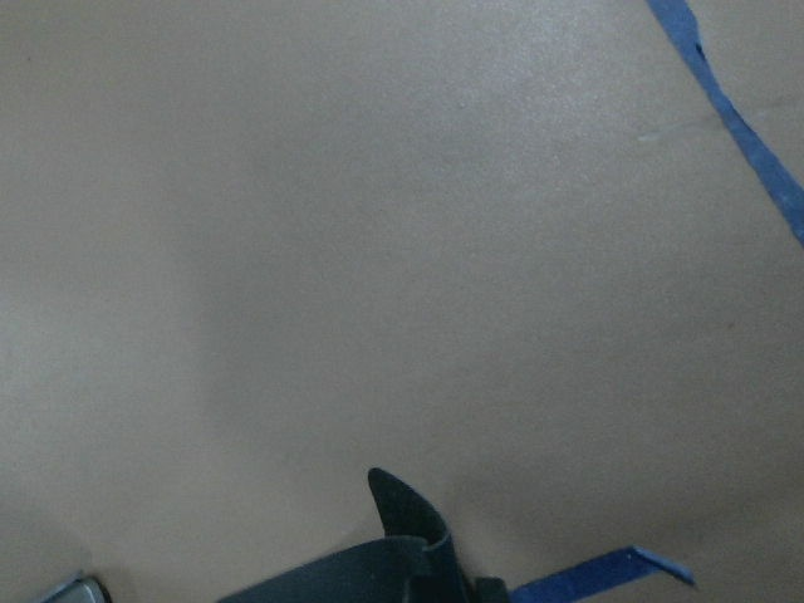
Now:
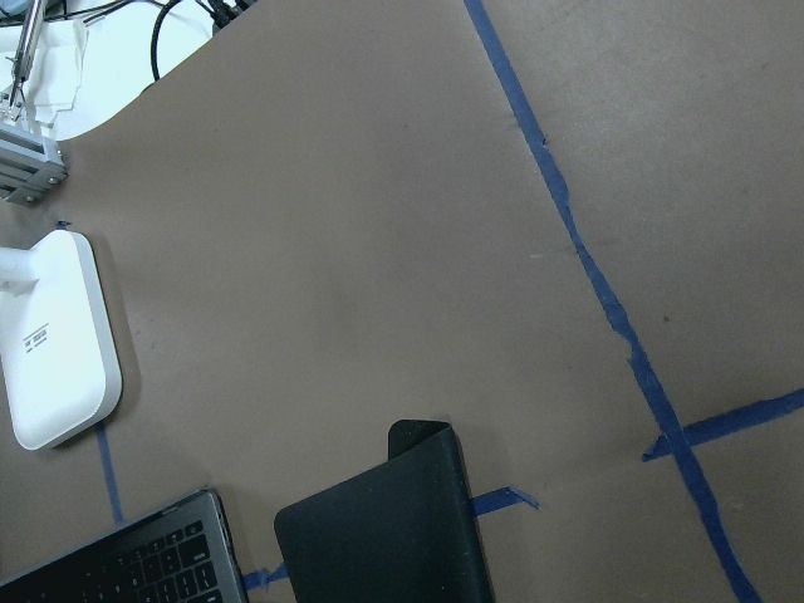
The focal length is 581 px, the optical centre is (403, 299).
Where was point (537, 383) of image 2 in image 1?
[668, 359]
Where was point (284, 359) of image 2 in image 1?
[204, 350]
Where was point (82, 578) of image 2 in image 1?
out of view
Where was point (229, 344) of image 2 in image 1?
[108, 332]
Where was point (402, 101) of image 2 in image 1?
out of view
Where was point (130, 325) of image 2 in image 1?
out of view
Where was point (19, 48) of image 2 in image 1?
out of view
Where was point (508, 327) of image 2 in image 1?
[604, 264]
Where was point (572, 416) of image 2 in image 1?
[741, 412]
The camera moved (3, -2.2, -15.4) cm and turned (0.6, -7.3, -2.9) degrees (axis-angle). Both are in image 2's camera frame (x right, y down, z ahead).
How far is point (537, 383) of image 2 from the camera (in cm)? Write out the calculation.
Same point in image 1: (668, 359)
Lens distortion: small
With the camera's turn undone = (668, 359) rotated by (-0.6, 7.3, 2.9) degrees = (760, 386)
Disparity in x = 760 - 537 = 223 px
Pixels from centre = 760 - 403 = 357 px
Depth = (focal length * move right - pixels from centre * move ahead) / disparity = (581 * 3 - 357 * (-15.4)) / 223 = (1743 - (-5497.8)) / 223 = 7240.8 / 223 = 32.5 cm
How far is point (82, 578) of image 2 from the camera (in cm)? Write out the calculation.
Same point in image 1: out of view, so can't triangulate
Estimated depth ~ 44.6 cm
